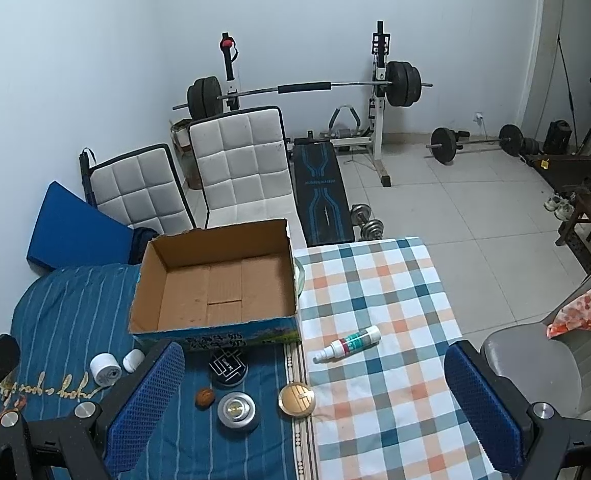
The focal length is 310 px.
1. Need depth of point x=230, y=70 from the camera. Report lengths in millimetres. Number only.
1685
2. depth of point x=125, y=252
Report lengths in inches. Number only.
42.8
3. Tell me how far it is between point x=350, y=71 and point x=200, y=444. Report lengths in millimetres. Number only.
2193
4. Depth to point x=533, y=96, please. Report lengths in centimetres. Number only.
191.9
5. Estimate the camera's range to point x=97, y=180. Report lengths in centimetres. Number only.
106.5
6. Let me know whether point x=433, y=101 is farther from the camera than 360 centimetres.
No
